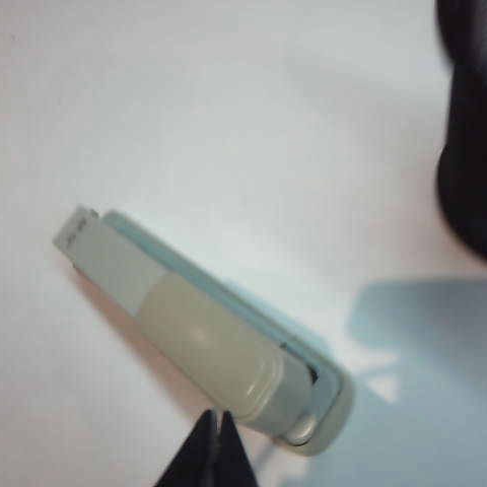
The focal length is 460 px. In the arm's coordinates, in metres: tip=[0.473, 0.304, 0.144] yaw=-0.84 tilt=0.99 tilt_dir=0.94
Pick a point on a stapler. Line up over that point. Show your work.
Stapler: at (280, 390)
Where the gripper would land: (321, 432)
Offset right in the picture ≈ -0.003 m
Offset up in the picture ≈ 0.011 m
Picture right, in the arm's axes = (cos(yaw), sin(yaw)) = (cos(-0.84), sin(-0.84)) = (0.667, -0.745)
Picture up, in the arm's axes = (-sin(yaw), cos(yaw)) = (0.745, 0.667)
Move = offset right × picture right + offset up × picture up = -0.003 × (0.667, -0.745) + 0.011 × (0.745, 0.667) = (0.006, 0.010) m
New position = tip + move = (0.473, 0.304) + (0.006, 0.010) = (0.479, 0.314) m
Distance to move = √(0.006² + 0.010²) = 0.012 m
Lined up before moving (within 0.02 m)? 0.012 < 0.02, so yes
